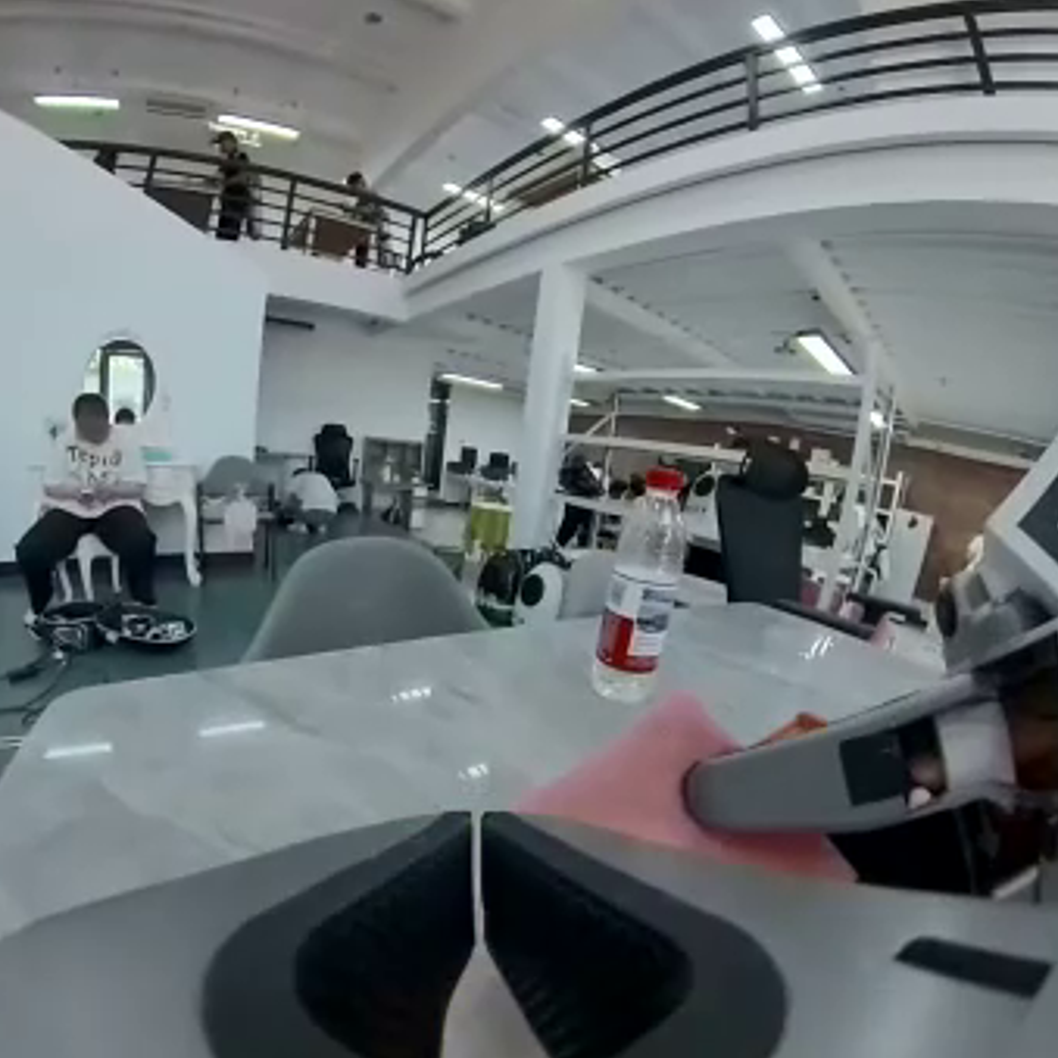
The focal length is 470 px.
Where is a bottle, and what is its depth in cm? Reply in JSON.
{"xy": [653, 532], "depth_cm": 41.2}
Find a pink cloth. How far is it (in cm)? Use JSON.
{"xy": [628, 788], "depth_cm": 16.6}
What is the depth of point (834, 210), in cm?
144.9
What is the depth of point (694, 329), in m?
3.934
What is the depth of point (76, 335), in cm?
206.5
